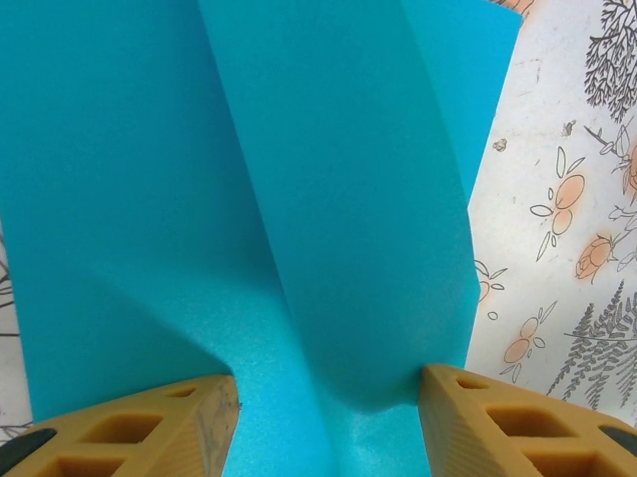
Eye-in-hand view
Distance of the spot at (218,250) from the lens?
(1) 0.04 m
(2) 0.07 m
(2) 0.07 m
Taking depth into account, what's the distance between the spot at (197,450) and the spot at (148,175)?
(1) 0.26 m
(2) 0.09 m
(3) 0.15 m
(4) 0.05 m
(4) 0.05 m
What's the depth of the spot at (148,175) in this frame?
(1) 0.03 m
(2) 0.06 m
(2) 0.06 m
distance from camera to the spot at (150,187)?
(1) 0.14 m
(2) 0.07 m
(2) 0.07 m
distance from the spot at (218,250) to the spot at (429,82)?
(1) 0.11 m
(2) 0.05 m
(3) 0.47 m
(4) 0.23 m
(2) 0.05 m
